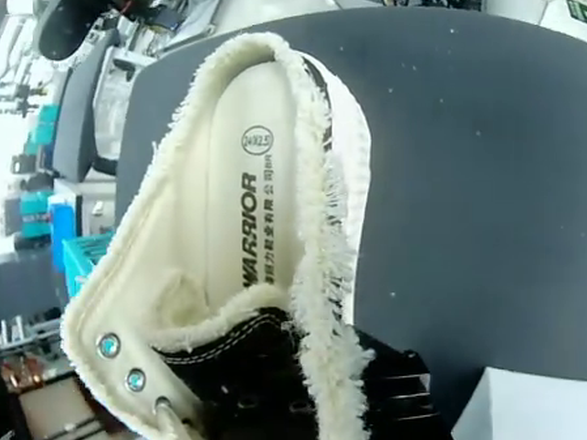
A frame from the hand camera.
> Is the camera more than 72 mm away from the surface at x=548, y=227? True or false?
true
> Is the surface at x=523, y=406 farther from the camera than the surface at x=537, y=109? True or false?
false
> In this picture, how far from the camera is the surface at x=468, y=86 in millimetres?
about 202 mm
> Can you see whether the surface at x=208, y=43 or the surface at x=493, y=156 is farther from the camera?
the surface at x=208, y=43
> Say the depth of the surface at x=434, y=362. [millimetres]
about 232 mm
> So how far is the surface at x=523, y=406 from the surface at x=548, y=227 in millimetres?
about 165 mm
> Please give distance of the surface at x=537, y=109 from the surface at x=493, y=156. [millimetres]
about 73 mm
